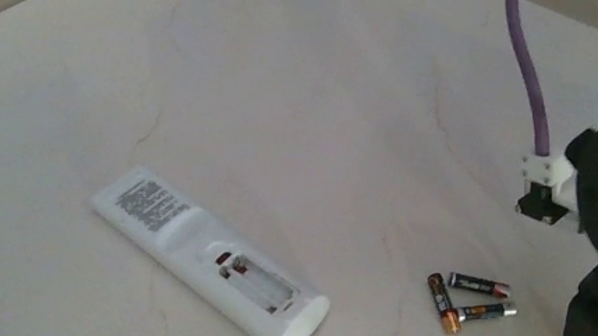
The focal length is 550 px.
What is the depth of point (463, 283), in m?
0.380
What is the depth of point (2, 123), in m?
0.438
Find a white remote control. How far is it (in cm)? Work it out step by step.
Position in the image: (278, 308)
Endpoints: (188, 284), (231, 229)
Span in pixels = sqrt((231 - 188)^2 + (284 - 229)^2) = 70 px
Real span: about 4.7 cm
Distance from the camera = focal length * real span / span in pixels = 550 * 4.7 / 70 = 36.9 cm
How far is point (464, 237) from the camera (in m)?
0.413
